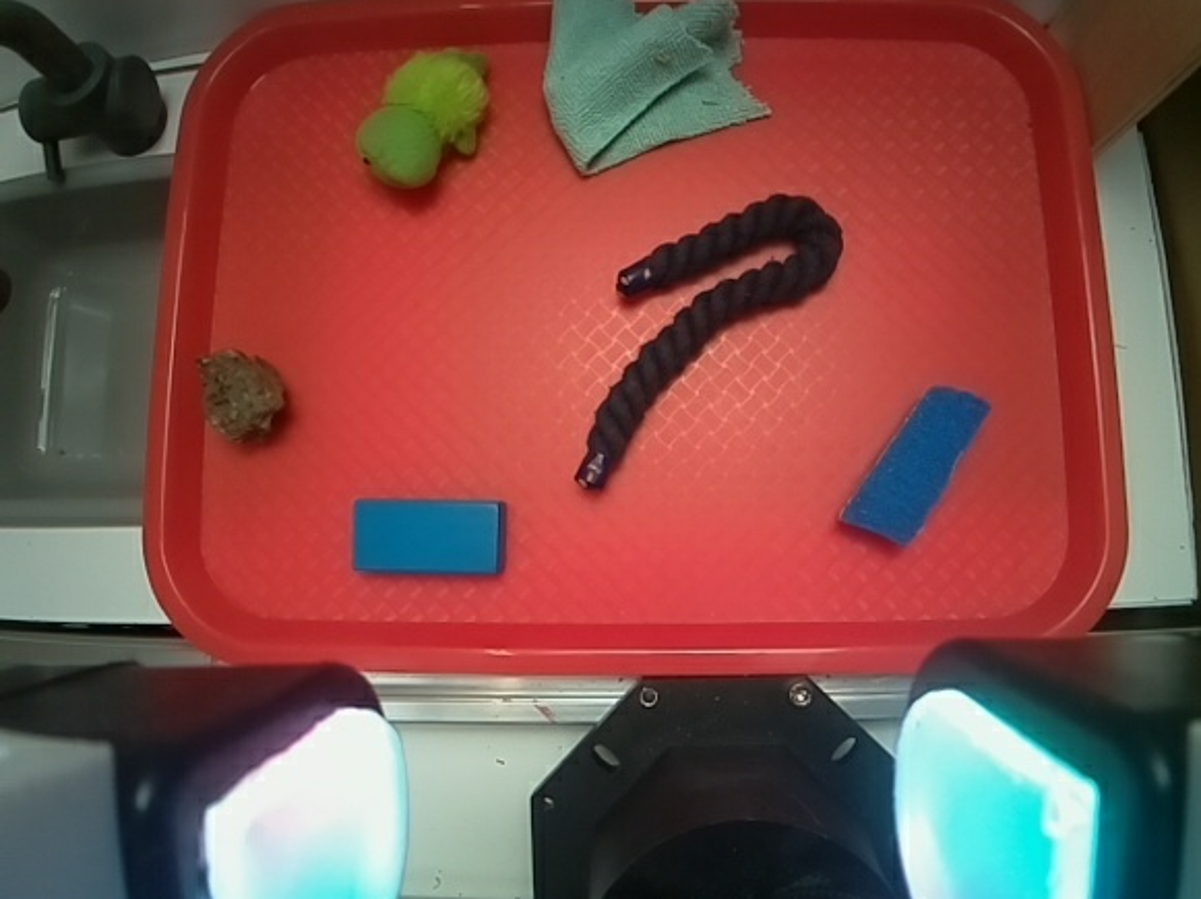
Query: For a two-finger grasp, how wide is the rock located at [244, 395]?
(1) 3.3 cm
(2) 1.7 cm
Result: 1
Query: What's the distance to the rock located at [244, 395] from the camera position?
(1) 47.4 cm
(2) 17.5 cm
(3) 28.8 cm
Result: 3
